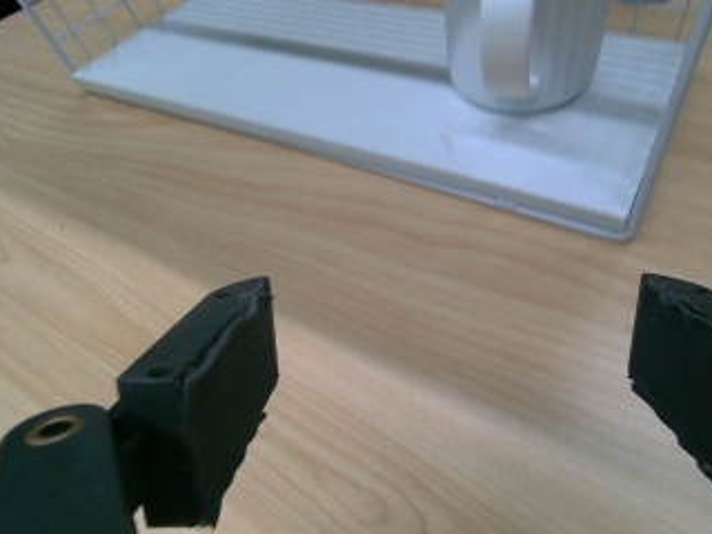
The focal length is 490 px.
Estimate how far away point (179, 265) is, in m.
0.240
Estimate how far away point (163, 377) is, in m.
0.066
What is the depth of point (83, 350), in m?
0.214
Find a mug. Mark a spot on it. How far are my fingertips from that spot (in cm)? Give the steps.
Where the fingertips would meet: at (451, 294), depth ≈ 11.2 cm
Mug: at (523, 43), depth ≈ 19.0 cm
Ahead = object depth - fingertip depth = 19.0 - 11.2 = 7.8 cm
Right of the fingertips ≈ 3.5 cm
Down from the fingertips ≈ -9.5 cm
Distance = sqrt(ahead^2 + right^2 + down^2) = sqrt(7.8^2 + 3.5^2 + (-9.5)^2) = 12.8 cm
